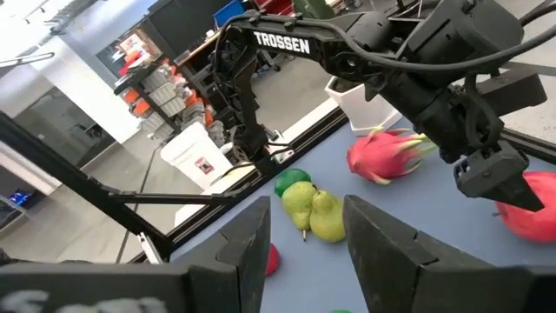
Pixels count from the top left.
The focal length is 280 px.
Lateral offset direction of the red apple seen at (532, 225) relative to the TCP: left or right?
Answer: Right
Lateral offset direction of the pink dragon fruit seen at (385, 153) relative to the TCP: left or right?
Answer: Right
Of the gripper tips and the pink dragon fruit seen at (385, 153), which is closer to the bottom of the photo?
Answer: The gripper tips
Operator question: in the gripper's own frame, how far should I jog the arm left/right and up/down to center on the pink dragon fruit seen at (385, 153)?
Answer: 0.176m to the right, then 0.110m down
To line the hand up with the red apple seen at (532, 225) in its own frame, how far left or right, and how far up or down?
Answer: 0.281m to the right, then 0.130m down
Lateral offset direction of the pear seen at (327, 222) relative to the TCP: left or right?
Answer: Right
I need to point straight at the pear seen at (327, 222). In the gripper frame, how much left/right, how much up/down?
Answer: 0.070m to the right, then 0.213m down
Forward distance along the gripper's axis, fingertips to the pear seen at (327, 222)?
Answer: 0.312m
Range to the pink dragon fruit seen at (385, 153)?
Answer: 0.495m
